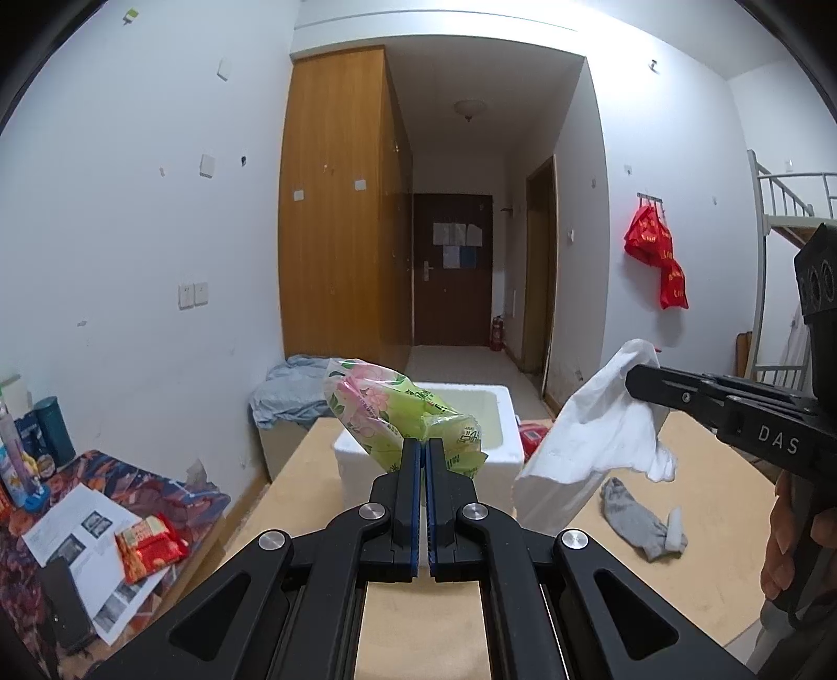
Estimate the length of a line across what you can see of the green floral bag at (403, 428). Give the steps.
Actual size ≈ 7.8 cm
Edges: (325, 381), (477, 472)
Apparent size = √((477 − 325)² + (472 − 381)²) = 177 px
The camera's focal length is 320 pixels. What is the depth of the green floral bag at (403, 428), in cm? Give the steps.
Depth = focal length × actual size ÷ apparent size = 320 × 7.8 ÷ 177 = 14.1 cm
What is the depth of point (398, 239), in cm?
257.1
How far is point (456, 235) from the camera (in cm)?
393.1
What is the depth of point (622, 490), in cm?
39.3
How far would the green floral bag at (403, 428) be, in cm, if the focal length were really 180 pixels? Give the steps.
Depth = focal length × actual size ÷ apparent size = 180 × 7.8 ÷ 177 = 7.9 cm
